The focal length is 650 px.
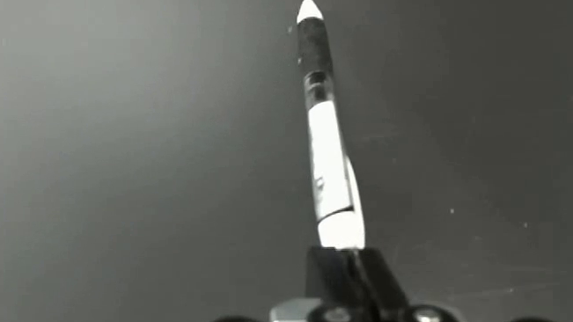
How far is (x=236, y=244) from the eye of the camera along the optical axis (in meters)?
0.256

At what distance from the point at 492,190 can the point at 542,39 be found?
0.065 meters

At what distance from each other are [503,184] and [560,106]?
39 mm

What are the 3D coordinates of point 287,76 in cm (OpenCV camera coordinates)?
(0.0, -3.4, 26.6)

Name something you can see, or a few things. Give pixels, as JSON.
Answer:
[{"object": "black-and-white pen", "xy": [328, 154]}]

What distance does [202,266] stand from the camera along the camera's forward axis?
0.834 ft

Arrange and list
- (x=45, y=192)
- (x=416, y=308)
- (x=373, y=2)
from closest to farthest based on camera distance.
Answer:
(x=416, y=308), (x=45, y=192), (x=373, y=2)

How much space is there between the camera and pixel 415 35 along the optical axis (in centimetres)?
27.3

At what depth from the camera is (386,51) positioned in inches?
10.66

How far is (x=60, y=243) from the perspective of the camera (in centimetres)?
25.0

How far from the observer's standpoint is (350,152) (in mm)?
265

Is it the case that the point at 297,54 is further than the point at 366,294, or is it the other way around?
the point at 297,54

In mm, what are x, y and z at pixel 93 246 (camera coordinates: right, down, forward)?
(-77, 34, 251)

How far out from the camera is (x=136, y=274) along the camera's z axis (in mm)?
252

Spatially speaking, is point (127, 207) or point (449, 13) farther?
point (449, 13)

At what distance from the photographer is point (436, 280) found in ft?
0.857

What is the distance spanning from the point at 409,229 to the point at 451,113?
50mm

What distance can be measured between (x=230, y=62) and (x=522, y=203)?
13.1cm
